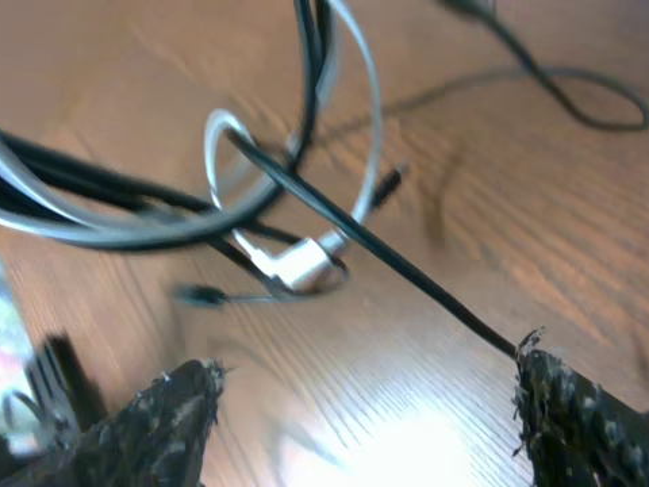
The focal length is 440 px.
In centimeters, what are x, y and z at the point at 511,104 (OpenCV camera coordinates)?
(14.7, -10.9, 33.4)

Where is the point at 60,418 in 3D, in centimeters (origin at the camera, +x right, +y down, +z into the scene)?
(-29.9, 19.9, 51.6)

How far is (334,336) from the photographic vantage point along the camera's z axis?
0.370 metres

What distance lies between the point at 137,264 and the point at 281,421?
0.296 metres

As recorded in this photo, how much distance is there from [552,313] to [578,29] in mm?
218

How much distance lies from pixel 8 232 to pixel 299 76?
647 millimetres

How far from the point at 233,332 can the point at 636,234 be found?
0.348m

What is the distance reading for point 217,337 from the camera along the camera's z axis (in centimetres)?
44.9

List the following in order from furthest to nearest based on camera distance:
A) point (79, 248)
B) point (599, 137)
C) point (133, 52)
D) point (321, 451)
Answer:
point (133, 52) > point (79, 248) > point (321, 451) > point (599, 137)

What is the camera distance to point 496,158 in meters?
0.329

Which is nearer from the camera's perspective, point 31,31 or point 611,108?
point 611,108

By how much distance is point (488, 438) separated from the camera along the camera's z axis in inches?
11.09

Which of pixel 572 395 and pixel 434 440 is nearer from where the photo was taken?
pixel 572 395

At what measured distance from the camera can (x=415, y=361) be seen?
12.76 inches

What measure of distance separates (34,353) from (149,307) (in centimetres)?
21.1

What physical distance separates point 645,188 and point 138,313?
0.515 meters

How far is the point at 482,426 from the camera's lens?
0.286 metres

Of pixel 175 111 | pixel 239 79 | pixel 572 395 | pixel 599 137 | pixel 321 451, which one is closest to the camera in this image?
pixel 572 395

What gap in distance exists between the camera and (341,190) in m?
0.408

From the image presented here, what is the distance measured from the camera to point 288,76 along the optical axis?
1.618 ft

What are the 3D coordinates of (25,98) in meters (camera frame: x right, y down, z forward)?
(-0.504, -0.246, 0.770)

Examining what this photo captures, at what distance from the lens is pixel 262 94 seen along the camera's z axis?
511mm

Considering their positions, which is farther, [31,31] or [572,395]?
[31,31]
